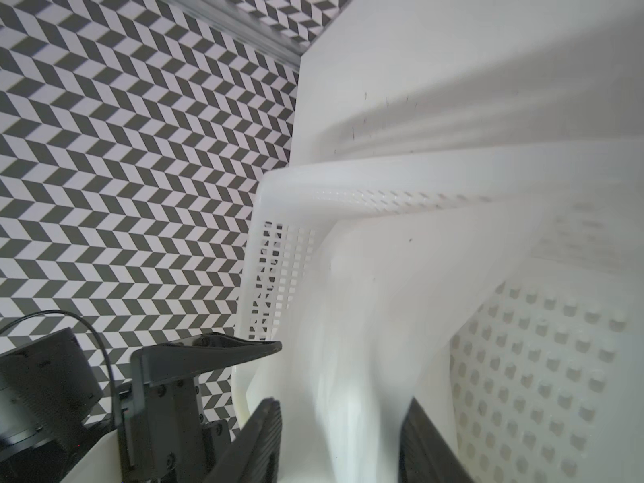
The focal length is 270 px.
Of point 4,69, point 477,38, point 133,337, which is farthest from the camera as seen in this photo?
point 133,337

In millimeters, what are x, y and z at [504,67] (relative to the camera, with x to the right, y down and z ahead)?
(131, -118, 207)

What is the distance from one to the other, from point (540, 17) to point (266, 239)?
0.290 meters

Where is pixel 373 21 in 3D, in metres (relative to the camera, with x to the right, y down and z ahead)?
(0.061, -0.246, 0.332)

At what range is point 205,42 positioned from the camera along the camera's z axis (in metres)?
0.478

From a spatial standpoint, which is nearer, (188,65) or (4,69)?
(4,69)

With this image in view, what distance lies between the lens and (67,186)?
0.386 meters

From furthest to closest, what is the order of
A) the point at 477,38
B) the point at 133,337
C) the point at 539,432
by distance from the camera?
the point at 133,337 → the point at 477,38 → the point at 539,432

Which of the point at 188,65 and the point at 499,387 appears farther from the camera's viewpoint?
the point at 188,65

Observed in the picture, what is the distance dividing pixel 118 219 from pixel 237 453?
48.9 cm

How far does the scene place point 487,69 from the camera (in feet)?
0.711

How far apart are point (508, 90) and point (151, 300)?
1.819 ft

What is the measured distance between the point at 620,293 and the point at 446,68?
195 millimetres

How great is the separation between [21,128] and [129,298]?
0.274 meters

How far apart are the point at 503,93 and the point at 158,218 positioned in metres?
0.497

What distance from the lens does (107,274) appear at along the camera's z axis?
42.7 cm

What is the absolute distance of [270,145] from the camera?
22.67 inches

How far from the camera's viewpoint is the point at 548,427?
0.168 m

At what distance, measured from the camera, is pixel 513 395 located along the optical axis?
183mm

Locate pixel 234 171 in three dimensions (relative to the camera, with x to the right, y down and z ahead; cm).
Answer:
(-17.7, -13.2, 53.8)

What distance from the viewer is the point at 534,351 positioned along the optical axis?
0.177 metres

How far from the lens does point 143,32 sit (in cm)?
42.2

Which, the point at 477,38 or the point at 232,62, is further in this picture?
the point at 232,62
